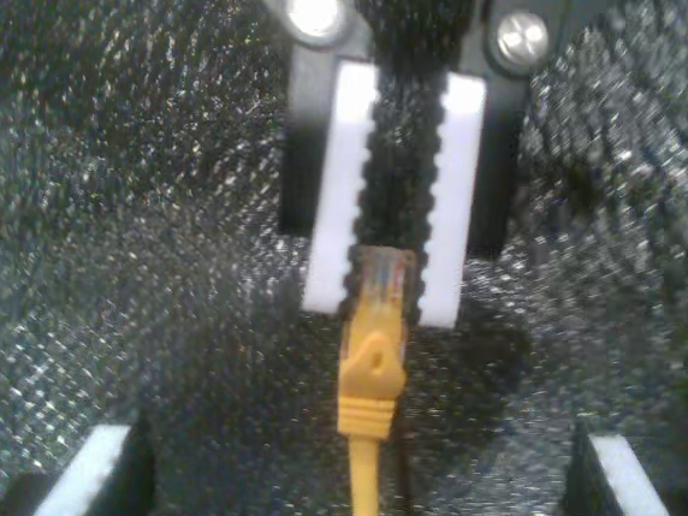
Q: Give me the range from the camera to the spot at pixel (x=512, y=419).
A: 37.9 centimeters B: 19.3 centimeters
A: A
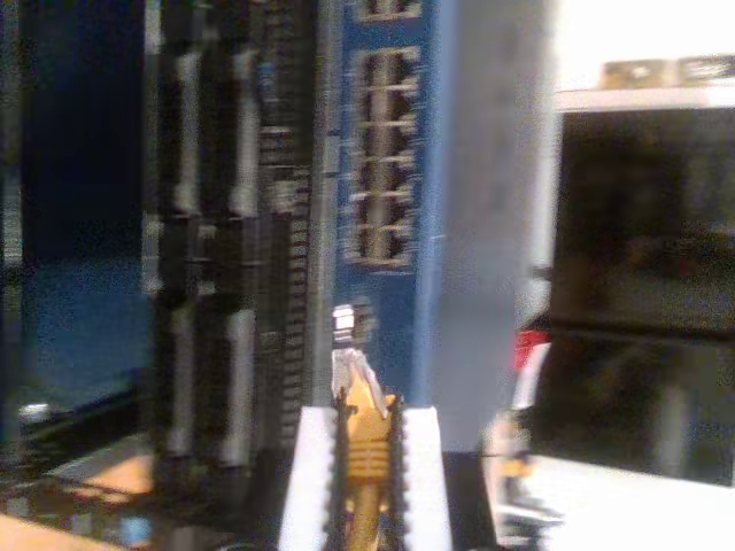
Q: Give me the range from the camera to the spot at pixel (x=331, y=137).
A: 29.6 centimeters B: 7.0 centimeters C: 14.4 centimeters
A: A
